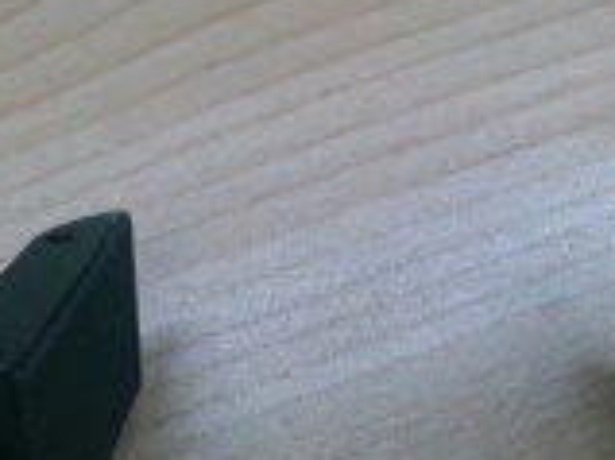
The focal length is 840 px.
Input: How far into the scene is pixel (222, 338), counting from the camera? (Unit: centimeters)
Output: 11.3 centimeters or so.
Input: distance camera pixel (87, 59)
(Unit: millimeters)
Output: Depth: 136 millimeters.
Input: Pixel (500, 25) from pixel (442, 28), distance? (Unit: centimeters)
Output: Roughly 1.0 centimeters.
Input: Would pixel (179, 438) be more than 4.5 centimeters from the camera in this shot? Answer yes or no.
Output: yes
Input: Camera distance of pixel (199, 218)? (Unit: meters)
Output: About 0.122 meters from the camera.
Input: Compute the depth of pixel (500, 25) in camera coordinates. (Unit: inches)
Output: It's roughly 5.5 inches from the lens.
